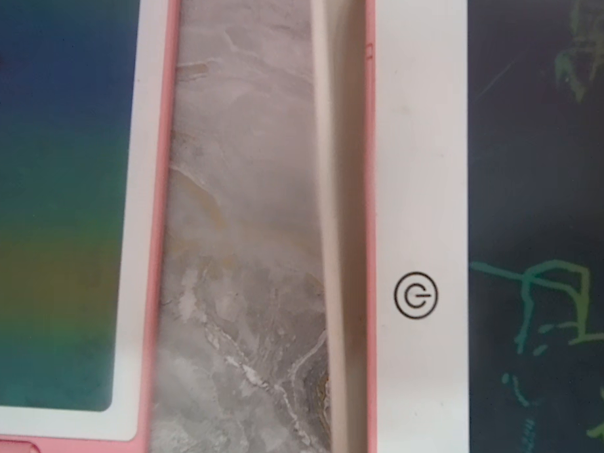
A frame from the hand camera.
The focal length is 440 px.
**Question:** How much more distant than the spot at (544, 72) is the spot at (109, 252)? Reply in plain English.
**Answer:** My estimate is 2.2 centimetres.

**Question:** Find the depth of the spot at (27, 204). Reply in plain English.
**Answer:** Approximately 15.2 centimetres.

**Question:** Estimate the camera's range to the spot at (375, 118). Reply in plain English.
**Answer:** Somewhere near 13.1 centimetres.

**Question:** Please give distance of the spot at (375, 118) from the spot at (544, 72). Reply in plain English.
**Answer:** Best guess: 5.2 centimetres.

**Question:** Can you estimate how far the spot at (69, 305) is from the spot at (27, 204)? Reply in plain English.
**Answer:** approx 3.3 centimetres

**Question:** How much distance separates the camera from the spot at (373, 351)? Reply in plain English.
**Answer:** 12.4 centimetres.

